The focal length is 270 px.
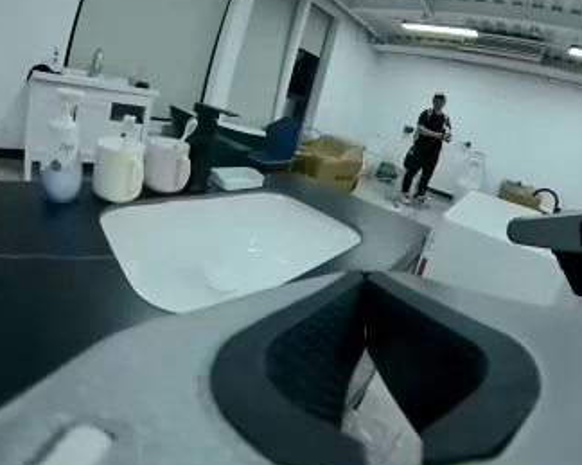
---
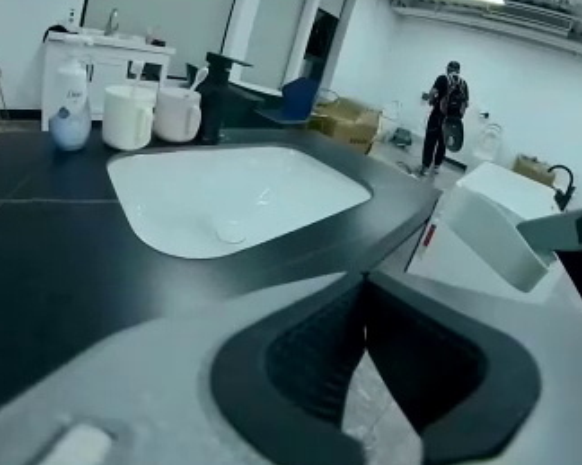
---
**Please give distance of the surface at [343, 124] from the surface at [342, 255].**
roughly 9.2 feet

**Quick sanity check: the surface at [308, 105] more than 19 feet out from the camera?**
no

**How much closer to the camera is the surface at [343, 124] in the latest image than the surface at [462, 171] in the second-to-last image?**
3.1 feet

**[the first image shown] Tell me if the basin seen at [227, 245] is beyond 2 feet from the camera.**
no

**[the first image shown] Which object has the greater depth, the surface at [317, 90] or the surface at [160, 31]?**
the surface at [317, 90]

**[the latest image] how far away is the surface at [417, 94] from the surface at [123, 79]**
roughly 14.7 feet

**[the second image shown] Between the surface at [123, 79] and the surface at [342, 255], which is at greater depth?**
the surface at [123, 79]

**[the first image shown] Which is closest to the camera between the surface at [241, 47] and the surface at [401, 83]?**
the surface at [241, 47]

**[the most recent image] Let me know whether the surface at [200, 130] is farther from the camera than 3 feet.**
no

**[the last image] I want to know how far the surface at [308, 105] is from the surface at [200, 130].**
roughly 6.8 feet

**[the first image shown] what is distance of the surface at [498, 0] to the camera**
roughly 5.8 feet

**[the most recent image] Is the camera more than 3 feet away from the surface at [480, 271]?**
yes

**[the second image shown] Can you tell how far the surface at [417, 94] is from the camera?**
roughly 13.3 feet

